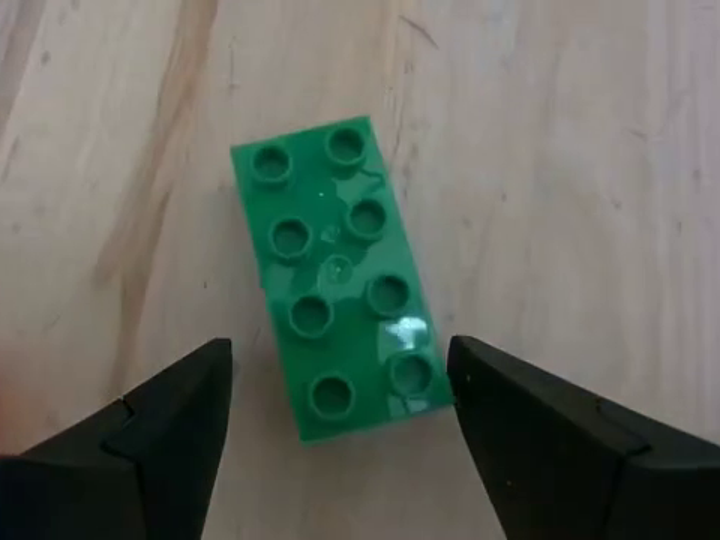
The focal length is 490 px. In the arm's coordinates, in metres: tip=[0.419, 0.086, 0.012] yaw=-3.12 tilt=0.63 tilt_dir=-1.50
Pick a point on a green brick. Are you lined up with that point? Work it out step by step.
Green brick: at (365, 374)
Where the gripper would land if lowered vertically: (338, 355)
Error right in the picture ≈ 0.005 m
Error up in the picture ≈ -0.005 m
Picture right, in the arm's axes = (cos(yaw), sin(yaw)) = (cos(-3.12), sin(-3.12)) = (-1.000, -0.022)
Picture up, in the arm's axes = (-sin(yaw), cos(yaw)) = (0.022, -1.000)
Move = error right · picture right + error up · picture up = 0.005 · (-1.000, -0.022) + (-0.005) · (0.022, -1.000) = (-0.005, 0.005) m
Target = tip + move = (0.419, 0.086) + (-0.005, 0.005) = (0.414, 0.091) m
Length of the move = √((-0.005)² + 0.005²) = 0.007 m
Lined up (within 0.02 m)? 0.007 < 0.02, so yes
